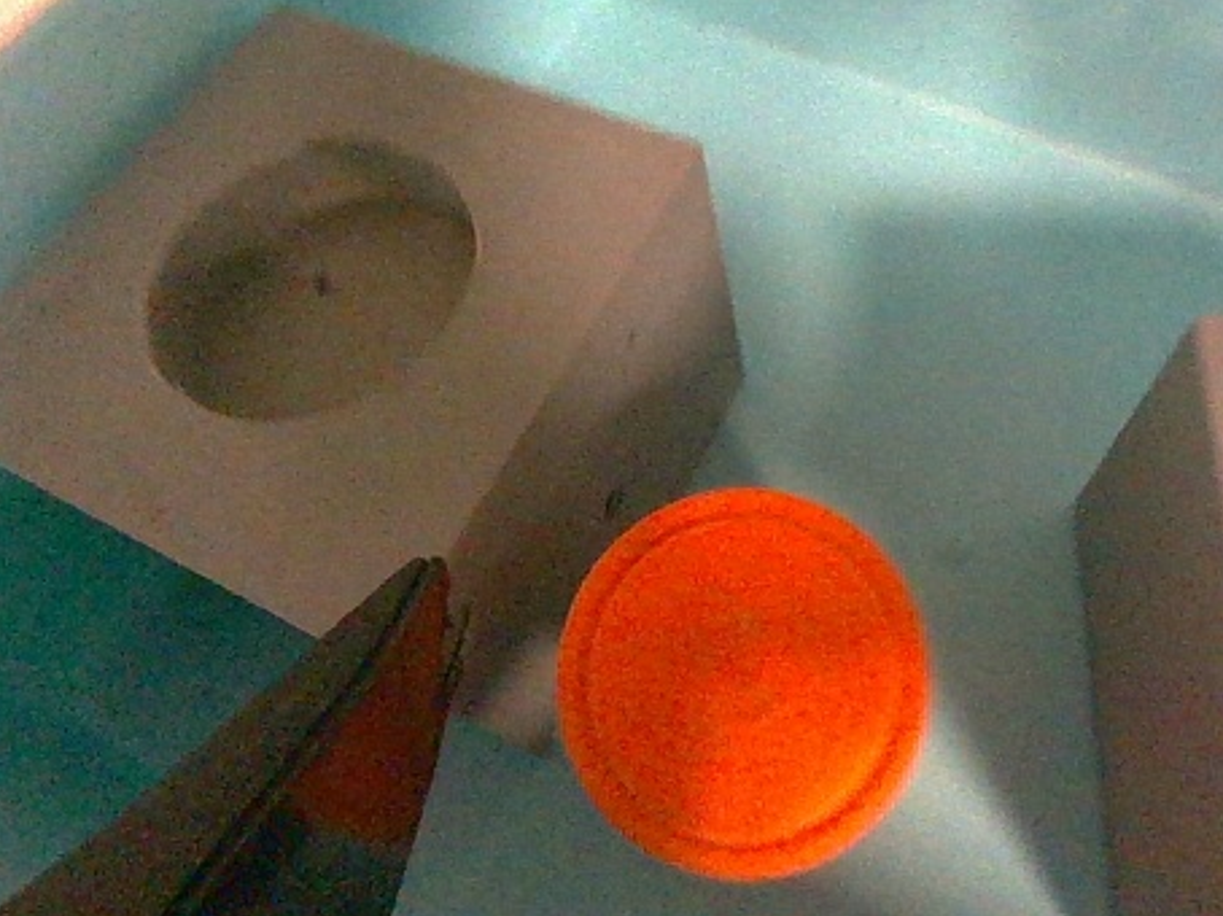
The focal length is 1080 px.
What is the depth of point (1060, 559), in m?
0.22
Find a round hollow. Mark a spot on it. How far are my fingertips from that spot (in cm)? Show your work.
Where the fingertips would meet: at (837, 569), depth: about 10.0 cm
Round hollow: at (316, 276), depth: about 17.6 cm
Ahead = object depth - fingertip depth = 17.6 - 10.0 = 7.6 cm
Right of the fingertips: about -8.0 cm
Down from the fingertips: about -3.1 cm
Distance = sqrt(ahead^2 + right^2 + down^2) = sqrt(7.6^2 + (-8.0)^2 + (-3.1)^2) = 11.5 cm
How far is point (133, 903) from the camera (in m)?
0.06
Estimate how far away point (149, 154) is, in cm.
17.8
